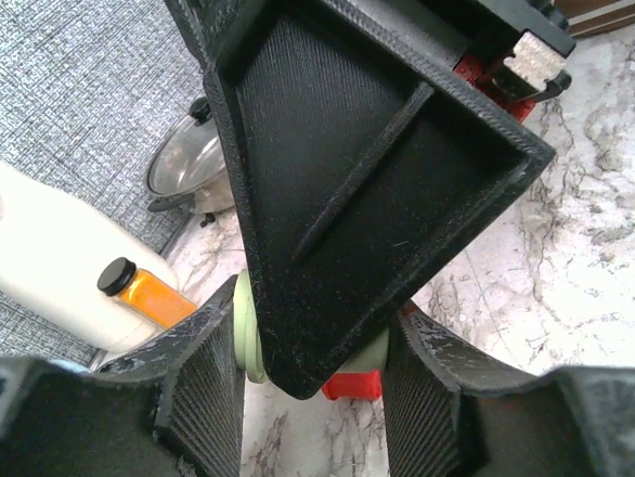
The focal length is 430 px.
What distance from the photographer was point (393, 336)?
11.1 centimetres

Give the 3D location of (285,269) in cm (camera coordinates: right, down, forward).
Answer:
(-0.7, 0.7, 10.0)

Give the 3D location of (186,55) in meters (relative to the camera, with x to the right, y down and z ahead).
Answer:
(-0.232, -0.324, 0.749)

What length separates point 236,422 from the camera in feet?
0.38

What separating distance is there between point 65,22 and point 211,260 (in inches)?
15.65

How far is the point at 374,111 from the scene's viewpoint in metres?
0.09

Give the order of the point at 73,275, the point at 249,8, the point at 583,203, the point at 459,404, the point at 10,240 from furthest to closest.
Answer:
1. the point at 73,275
2. the point at 10,240
3. the point at 583,203
4. the point at 249,8
5. the point at 459,404

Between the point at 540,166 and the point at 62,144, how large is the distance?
0.66 m

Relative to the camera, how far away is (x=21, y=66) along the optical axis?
549 millimetres

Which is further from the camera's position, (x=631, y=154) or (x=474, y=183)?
(x=631, y=154)

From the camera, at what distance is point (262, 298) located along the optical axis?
10.3 centimetres

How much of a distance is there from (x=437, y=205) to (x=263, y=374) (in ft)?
0.21

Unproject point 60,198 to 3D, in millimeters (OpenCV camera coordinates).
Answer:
(-278, -43, 456)

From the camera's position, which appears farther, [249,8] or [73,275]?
[73,275]

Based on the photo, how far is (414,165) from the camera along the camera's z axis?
0.09m

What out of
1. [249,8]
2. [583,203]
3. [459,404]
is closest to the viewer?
[459,404]

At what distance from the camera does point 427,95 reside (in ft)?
0.26

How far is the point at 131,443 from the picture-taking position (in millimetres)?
58

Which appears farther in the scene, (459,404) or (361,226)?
(361,226)

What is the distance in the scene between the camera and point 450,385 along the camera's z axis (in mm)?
62

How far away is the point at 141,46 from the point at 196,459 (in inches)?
29.27

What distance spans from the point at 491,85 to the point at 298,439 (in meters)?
0.32

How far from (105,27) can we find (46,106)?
16.0 cm
